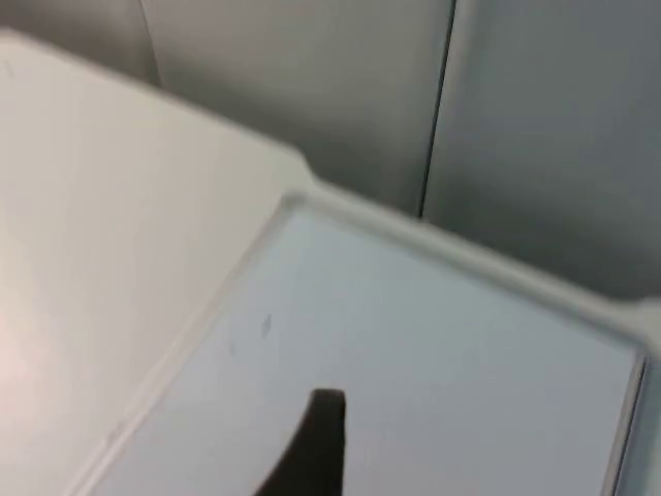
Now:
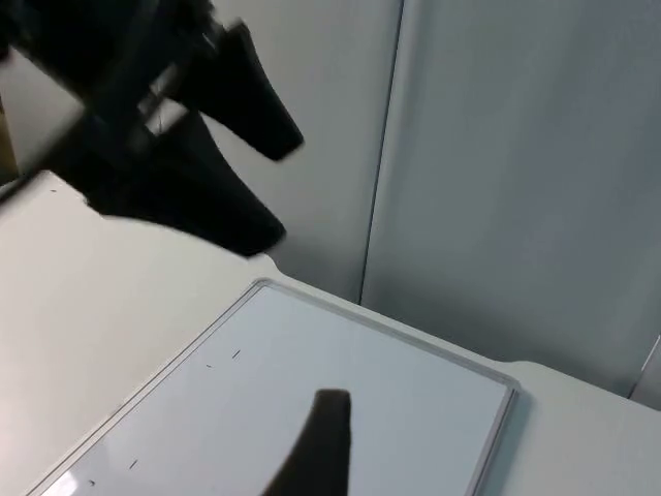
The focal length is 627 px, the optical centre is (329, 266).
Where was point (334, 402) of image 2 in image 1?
on the gripper
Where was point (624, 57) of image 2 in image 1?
out of view
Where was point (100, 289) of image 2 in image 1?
[93, 269]
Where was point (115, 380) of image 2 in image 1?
[116, 401]
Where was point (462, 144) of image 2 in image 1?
[566, 53]
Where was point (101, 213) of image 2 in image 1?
moved
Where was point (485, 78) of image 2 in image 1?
out of view
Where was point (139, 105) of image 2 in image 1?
moved
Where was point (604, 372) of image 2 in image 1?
out of view
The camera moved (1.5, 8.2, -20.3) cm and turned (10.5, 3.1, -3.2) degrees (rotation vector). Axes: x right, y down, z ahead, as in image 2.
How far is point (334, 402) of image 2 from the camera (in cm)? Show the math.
Match in image 1: it moves with the camera, so can't triangulate
Depth by eye ≈ 10.8 cm
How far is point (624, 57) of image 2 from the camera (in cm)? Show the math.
Match in image 1: out of view, so can't triangulate
Depth by eye ≈ 63.4 cm
